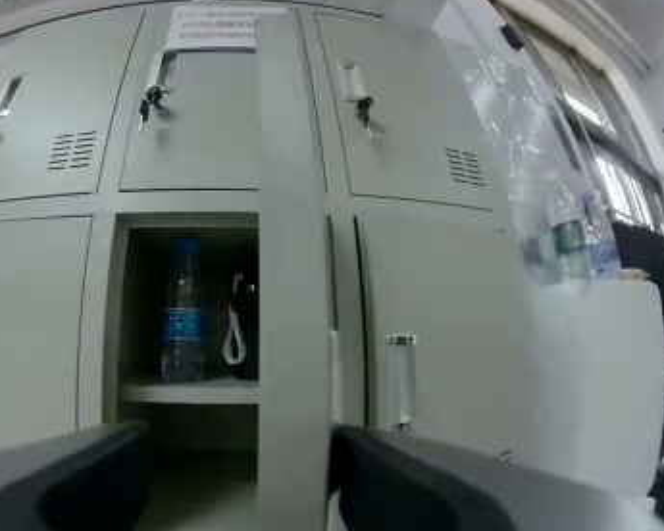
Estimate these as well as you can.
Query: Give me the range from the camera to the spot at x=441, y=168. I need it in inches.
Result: 17.7 in
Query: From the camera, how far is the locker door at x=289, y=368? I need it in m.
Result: 0.090 m
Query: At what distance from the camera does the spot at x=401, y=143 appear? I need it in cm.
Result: 43.7 cm
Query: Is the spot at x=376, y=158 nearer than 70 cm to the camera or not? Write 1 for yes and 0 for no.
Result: 1
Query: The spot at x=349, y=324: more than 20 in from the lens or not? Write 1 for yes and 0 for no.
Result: 0
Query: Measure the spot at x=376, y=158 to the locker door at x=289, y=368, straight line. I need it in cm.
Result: 37.8 cm
